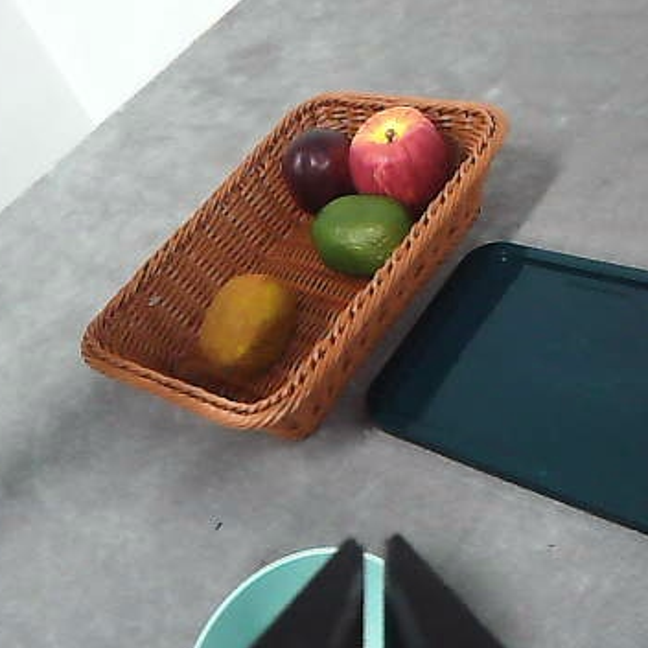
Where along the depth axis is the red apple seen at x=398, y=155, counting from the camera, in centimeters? 55 cm.
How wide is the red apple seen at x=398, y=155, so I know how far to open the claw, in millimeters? 70 mm.
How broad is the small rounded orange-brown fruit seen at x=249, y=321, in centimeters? 5 cm.
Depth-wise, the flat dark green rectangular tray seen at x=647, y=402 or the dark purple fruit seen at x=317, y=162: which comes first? The flat dark green rectangular tray.
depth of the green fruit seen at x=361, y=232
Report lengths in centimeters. 54 cm.
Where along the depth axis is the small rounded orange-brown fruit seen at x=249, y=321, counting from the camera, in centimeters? 53 cm.
